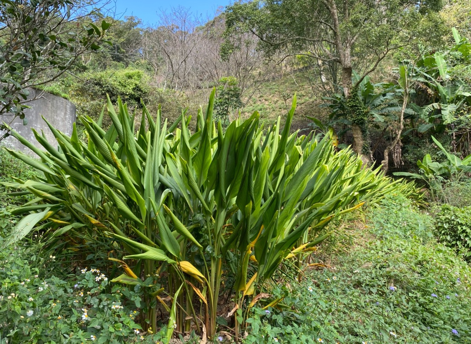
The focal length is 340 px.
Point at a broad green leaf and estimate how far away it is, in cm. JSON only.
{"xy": [26, 226], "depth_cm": 230.8}
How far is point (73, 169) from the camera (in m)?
2.304
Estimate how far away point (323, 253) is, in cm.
322.9
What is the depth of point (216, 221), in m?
2.248
